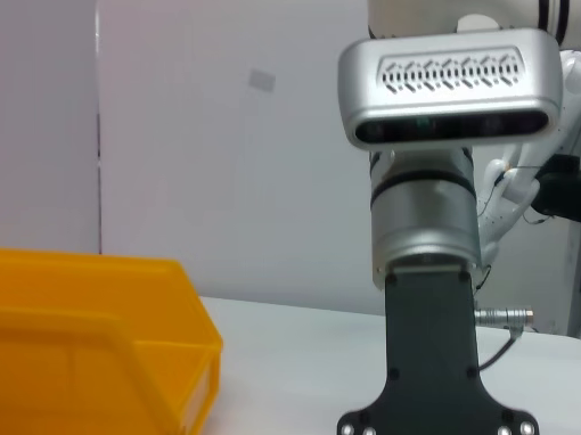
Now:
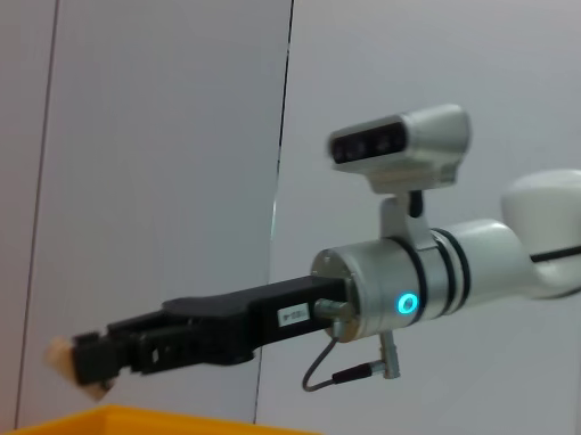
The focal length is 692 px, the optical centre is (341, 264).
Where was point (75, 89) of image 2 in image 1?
out of view
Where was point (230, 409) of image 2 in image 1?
[71, 241]
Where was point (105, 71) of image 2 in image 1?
out of view
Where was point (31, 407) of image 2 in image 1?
out of view
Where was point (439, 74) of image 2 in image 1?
out of view
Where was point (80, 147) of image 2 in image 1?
out of view
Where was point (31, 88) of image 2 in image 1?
out of view
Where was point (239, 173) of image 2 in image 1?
out of view
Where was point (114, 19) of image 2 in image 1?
out of view
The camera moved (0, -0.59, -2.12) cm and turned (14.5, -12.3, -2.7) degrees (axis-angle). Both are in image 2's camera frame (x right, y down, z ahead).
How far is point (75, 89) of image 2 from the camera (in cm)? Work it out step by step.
Same point in image 1: out of view, so can't triangulate
Depth by eye ≈ 59.0 cm
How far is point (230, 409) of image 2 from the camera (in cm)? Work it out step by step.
Same point in image 1: (71, 241)
Lens distortion: small
Corrected for the turn = (71, 241) rotated by (-14.5, 12.3, 2.7) degrees = (225, 406)
Disparity in x = 225 - 230 = -5 px, too small to triangulate
Depth by eye ≈ 87.1 cm
